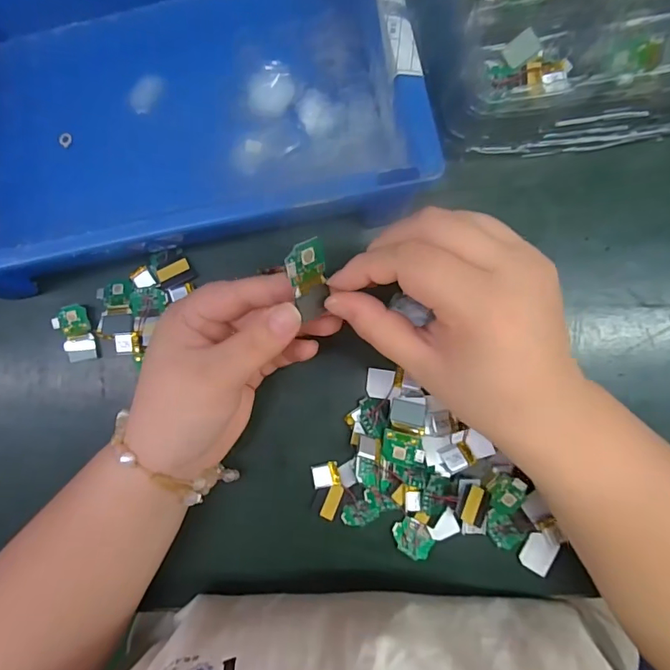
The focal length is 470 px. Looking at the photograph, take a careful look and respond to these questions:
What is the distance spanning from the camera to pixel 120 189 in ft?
0.967

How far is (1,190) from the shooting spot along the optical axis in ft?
0.972

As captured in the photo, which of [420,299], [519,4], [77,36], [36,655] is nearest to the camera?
[420,299]

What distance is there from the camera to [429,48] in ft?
0.968

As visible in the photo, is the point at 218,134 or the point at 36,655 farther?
the point at 218,134

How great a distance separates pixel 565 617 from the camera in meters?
0.288

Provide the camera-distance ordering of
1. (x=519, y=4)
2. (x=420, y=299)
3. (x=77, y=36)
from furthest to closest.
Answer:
(x=77, y=36), (x=519, y=4), (x=420, y=299)

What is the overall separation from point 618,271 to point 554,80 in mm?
128

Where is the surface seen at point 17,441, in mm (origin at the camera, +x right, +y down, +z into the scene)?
(-224, 74, 307)

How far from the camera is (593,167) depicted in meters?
0.328

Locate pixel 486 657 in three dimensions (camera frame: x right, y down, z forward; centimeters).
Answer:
(6.4, 14.2, 23.1)

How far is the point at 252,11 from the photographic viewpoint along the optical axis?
31.7 centimetres

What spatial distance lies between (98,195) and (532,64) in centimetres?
27.8

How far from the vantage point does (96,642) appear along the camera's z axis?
25.7cm

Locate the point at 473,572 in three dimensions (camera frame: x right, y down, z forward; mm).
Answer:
(80, 143, 312)

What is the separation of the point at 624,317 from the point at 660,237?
0.059 m

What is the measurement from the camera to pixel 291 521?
1.007ft

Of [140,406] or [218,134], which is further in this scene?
[218,134]

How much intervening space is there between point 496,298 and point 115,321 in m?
0.236

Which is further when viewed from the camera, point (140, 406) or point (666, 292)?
point (666, 292)

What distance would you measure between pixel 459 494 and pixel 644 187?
0.231 m

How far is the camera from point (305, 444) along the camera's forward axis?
0.312 m

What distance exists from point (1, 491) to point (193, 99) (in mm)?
301
